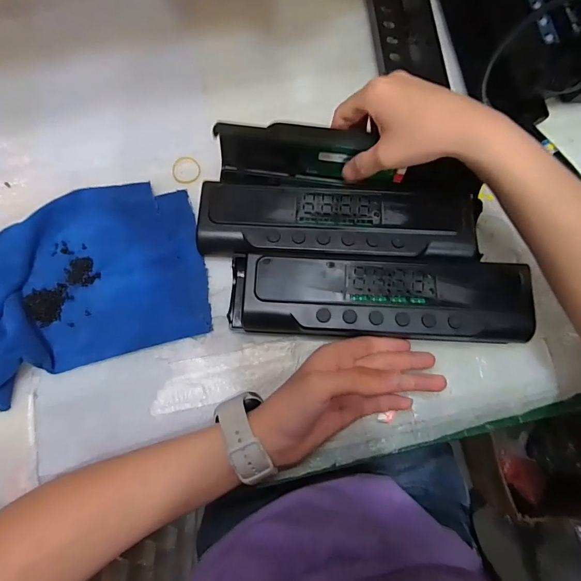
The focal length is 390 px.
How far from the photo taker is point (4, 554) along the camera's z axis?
0.808 feet

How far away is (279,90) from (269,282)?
0.237 metres

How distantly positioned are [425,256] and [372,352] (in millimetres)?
96

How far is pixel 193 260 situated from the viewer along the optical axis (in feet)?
1.209

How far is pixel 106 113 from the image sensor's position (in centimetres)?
40.7

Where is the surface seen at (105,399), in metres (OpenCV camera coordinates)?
(-0.158, 0.094, 0.337)

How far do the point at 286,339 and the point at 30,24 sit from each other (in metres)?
0.446

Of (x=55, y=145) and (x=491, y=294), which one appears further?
(x=55, y=145)

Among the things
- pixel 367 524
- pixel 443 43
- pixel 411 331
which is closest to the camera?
pixel 411 331

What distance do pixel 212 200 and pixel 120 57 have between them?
21.5cm

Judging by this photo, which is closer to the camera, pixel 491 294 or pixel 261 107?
pixel 491 294

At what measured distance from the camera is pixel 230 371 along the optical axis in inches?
13.48

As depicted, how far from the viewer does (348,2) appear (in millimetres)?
460

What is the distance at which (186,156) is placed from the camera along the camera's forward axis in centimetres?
40.1

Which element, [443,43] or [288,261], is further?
[443,43]

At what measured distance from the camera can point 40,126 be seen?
16.06 inches

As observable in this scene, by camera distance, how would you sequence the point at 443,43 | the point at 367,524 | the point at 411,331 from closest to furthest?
1. the point at 411,331
2. the point at 367,524
3. the point at 443,43

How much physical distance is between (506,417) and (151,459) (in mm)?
292

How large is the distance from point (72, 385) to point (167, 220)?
0.553 feet

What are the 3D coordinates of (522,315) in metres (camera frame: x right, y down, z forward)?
(0.195, 0.021, 0.331)

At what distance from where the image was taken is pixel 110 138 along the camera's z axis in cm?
40.2

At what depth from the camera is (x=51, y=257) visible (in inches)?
14.41

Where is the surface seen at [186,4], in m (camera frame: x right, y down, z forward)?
(-0.121, -0.331, 0.455)
